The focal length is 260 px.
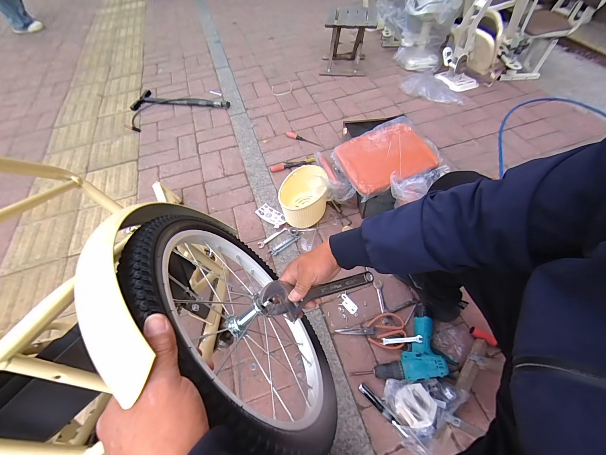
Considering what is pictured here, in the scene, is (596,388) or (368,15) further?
(368,15)

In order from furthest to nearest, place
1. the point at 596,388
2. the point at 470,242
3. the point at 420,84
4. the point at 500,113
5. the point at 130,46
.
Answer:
the point at 130,46 → the point at 420,84 → the point at 500,113 → the point at 470,242 → the point at 596,388

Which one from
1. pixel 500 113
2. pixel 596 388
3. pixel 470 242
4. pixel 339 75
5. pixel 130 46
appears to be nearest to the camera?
pixel 596 388

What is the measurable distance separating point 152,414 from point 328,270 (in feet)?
0.982

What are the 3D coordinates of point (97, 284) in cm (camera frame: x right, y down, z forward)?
(-19.6, 5.4, 24.7)

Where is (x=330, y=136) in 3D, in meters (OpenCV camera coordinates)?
(0.140, -0.461, 1.315)

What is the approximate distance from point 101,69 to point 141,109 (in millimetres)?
607

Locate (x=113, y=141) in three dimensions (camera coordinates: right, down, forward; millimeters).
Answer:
(-979, -444, 1337)

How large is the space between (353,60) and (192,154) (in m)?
1.154

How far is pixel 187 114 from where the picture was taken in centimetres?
146.8

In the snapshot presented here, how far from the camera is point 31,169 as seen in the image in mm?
342

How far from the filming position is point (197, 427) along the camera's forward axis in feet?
0.645

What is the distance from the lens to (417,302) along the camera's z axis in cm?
81.1

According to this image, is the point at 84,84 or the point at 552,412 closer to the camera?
the point at 552,412

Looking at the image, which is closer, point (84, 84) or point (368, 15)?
point (368, 15)

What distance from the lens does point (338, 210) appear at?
1.048 metres

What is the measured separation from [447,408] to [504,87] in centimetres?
150.2

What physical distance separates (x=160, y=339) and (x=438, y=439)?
0.719 meters

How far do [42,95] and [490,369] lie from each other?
2.573m

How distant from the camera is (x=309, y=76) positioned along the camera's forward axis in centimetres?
163.9

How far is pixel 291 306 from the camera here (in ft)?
1.470

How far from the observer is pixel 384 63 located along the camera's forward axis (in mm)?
1611

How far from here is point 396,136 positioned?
93.6cm
